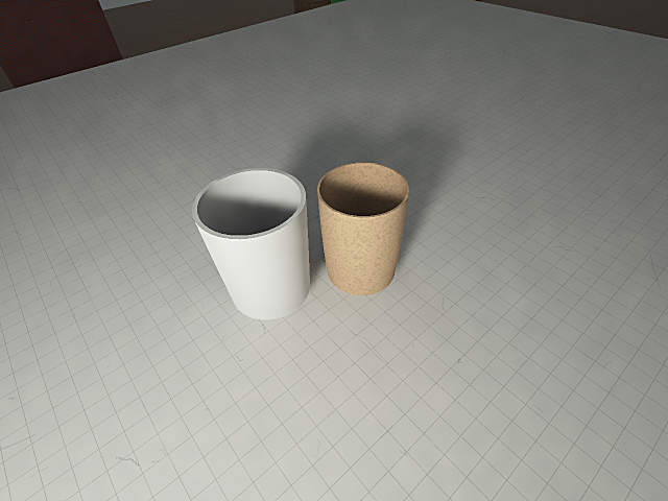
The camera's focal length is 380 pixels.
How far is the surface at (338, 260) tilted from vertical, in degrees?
2

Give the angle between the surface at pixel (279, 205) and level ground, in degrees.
87

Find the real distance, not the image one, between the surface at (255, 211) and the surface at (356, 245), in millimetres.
89

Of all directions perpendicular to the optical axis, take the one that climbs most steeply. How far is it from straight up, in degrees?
46

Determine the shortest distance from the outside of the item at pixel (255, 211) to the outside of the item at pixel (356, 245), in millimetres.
9

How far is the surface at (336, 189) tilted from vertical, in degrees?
1

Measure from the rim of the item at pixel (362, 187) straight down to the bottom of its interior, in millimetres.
80

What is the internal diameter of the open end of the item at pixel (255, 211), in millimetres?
68

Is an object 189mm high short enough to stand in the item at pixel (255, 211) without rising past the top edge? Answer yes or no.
No.

